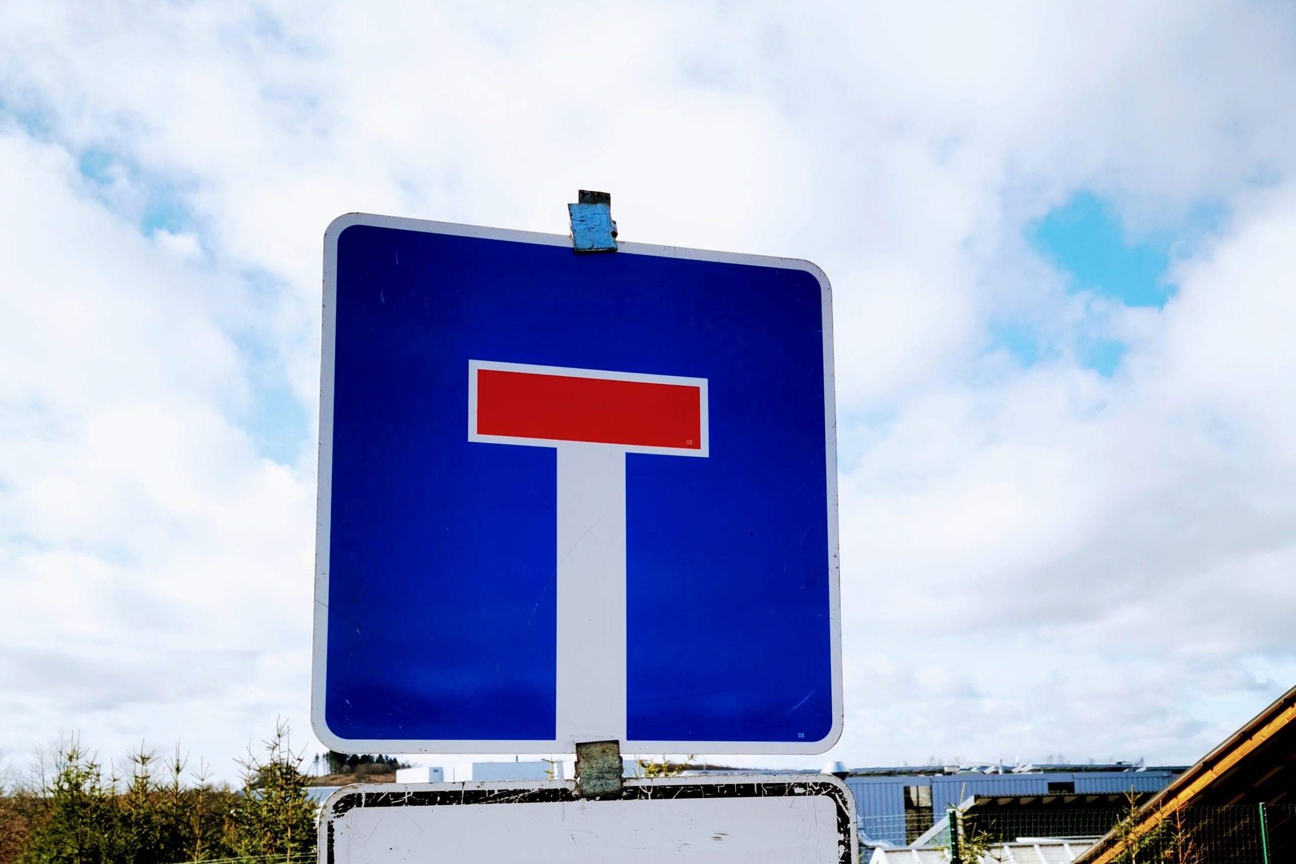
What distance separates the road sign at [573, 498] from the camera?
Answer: around 1.97 metres
